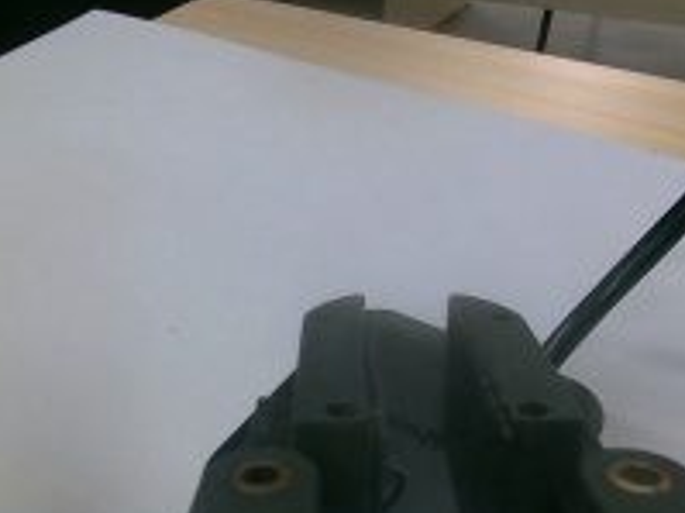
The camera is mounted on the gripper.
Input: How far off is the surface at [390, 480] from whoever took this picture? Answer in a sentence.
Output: The depth is 111 millimetres.
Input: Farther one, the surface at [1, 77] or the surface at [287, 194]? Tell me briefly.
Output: Looks like the surface at [1, 77].
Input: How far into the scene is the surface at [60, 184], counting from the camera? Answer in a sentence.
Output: It's about 345 millimetres away.
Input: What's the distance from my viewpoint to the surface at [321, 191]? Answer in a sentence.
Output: I'd estimate 309 millimetres.
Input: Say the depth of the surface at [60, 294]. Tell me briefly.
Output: Around 279 millimetres.
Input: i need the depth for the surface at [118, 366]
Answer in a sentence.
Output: The surface at [118, 366] sits about 245 millimetres away.
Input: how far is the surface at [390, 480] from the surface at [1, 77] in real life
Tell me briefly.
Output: About 427 millimetres apart.
